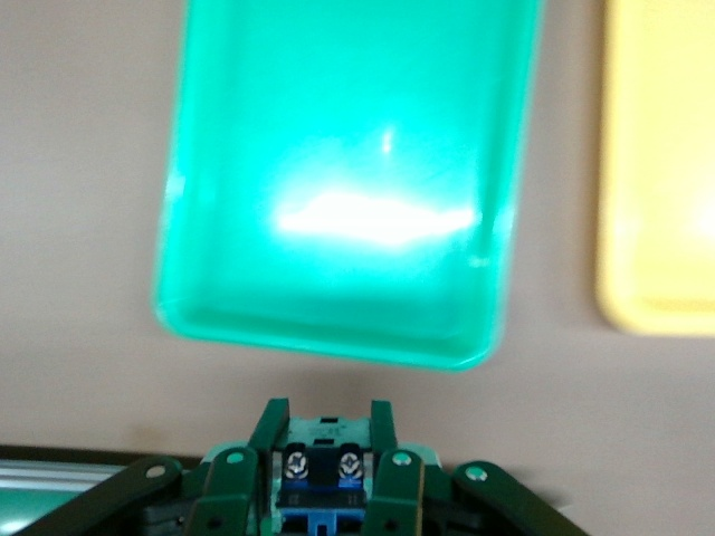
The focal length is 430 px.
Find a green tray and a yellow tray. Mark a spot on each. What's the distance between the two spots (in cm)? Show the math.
Green tray: at (339, 218), depth ≈ 33.9 cm
Yellow tray: at (656, 237), depth ≈ 33.3 cm
Difference in the image plane ≈ 24.8 cm
Depth difference = 33.9 - 33.3 = 0.6 cm
Straight-line distance = √(difference in the image plane² + depth difference²) = √(24.8² + 0.6²) = 24.8 cm
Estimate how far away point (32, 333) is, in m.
0.345
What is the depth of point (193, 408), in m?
0.345
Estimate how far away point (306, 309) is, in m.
0.340
